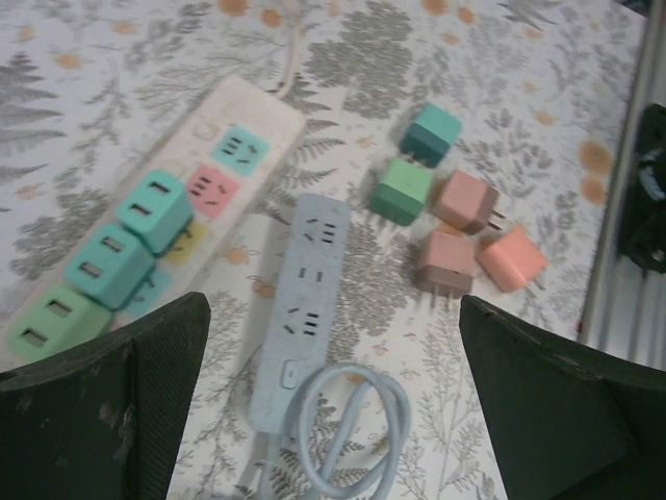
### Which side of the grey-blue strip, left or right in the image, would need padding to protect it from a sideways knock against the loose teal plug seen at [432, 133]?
right

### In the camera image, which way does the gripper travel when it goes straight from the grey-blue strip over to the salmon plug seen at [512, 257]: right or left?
right

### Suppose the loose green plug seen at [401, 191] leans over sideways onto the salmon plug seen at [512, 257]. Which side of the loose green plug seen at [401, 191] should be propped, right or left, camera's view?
right

